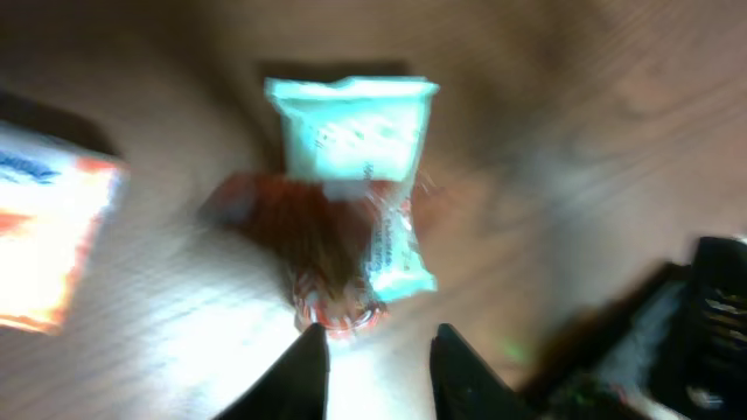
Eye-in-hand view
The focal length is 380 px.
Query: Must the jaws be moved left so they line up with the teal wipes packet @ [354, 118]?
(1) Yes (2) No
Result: 1
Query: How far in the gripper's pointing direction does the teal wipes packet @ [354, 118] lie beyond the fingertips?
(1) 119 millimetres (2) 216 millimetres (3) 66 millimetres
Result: 1
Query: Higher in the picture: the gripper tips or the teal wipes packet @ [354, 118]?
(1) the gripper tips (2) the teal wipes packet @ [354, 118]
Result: 2
